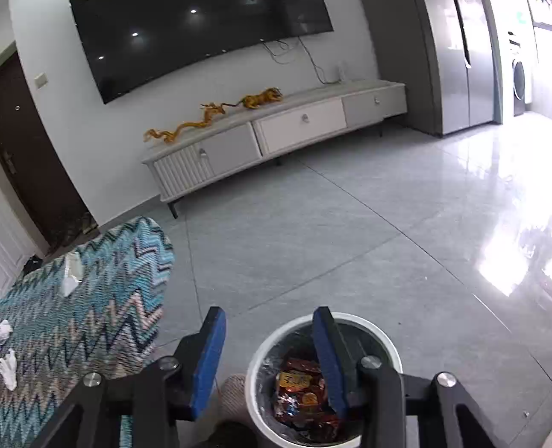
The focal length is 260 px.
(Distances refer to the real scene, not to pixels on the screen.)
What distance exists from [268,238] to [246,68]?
1136mm

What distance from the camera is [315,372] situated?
1.464ft

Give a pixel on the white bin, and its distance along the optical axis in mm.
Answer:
(257,410), 321 mm

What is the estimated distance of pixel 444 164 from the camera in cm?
124.2

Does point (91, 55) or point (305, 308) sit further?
point (91, 55)

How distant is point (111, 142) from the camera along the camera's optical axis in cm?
137.6

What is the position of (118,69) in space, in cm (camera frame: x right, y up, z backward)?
(-89.8, 92.9, -113.2)

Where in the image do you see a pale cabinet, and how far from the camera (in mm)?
(273, 132), 1462 mm

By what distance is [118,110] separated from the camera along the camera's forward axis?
129.9 centimetres

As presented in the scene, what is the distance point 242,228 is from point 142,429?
116.9 cm

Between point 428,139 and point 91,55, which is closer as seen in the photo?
point 91,55

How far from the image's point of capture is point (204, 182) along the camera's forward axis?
145.0 cm

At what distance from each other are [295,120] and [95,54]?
129.9 centimetres

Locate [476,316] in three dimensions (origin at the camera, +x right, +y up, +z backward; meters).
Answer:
(0.579, -0.250, -0.556)

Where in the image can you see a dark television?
(205,21)

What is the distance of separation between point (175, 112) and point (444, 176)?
1.584 metres

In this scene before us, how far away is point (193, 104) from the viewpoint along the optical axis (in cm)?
146.6

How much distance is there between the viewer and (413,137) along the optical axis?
161.4cm

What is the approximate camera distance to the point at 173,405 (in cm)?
5.9

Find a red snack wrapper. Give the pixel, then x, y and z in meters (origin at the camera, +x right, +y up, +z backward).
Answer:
(301, 388), at (0.050, -0.307, -0.420)

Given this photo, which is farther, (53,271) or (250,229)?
(250,229)
